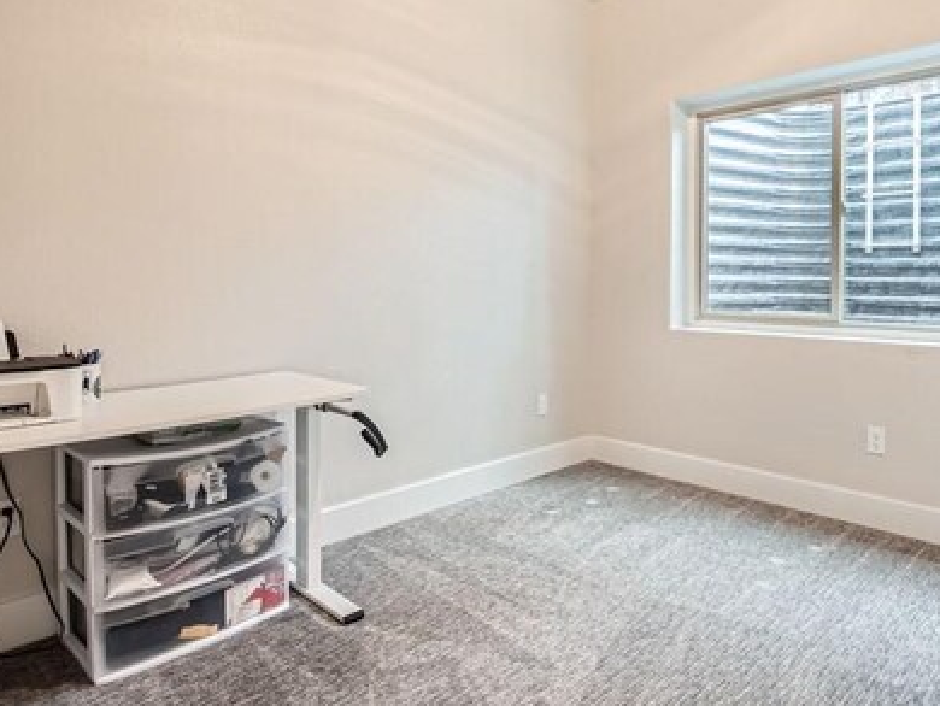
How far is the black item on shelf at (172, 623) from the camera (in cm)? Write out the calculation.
Edge pixels: (104, 648), (226, 606)
Actual size ≈ 36.2 cm
Size in pixels = √((226 − 104)² + (648 − 606)²) = 129 px
Focal length ≈ 690 px
Depth = focal length × actual size / size in pixels = 690 × 36.2 / 129 = 193.6 cm
